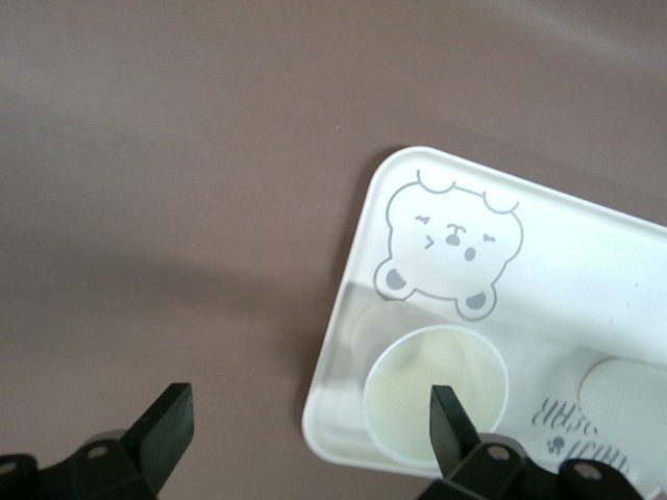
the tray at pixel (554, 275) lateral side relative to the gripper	right
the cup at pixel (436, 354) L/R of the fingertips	right
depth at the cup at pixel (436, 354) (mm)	284
